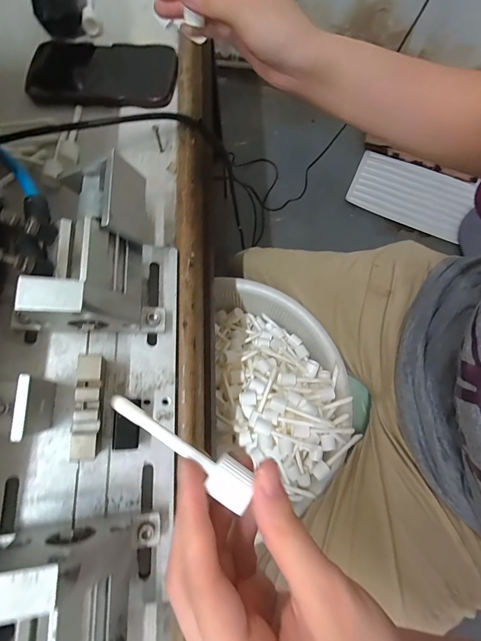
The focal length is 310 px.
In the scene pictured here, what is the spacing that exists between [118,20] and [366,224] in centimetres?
95.9

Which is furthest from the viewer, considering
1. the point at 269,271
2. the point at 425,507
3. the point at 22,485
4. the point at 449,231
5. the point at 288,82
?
the point at 449,231

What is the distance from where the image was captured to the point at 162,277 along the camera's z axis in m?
0.285

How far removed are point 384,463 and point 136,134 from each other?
1.559ft

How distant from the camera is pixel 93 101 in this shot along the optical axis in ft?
1.161

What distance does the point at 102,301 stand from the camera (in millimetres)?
207

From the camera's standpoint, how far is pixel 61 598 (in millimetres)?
161

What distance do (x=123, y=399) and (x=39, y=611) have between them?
0.109 metres

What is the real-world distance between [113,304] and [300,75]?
254 mm

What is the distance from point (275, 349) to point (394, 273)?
0.652 ft

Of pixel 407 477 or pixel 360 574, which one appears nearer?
pixel 360 574

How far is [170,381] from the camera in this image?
0.264 metres

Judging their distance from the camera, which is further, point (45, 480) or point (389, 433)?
point (389, 433)

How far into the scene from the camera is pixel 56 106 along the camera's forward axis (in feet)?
1.174

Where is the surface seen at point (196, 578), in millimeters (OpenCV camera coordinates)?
(-17, 99, 120)

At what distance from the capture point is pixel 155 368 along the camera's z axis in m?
0.264

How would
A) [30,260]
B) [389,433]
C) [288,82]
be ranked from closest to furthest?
[30,260]
[288,82]
[389,433]

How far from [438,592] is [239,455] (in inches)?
9.68

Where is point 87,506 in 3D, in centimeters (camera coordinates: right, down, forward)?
(-11.1, 13.5, 22.6)

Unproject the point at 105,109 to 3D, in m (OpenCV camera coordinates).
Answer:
(-0.153, -0.240, 0.354)

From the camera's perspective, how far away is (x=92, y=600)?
17.6 centimetres

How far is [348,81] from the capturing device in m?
0.272
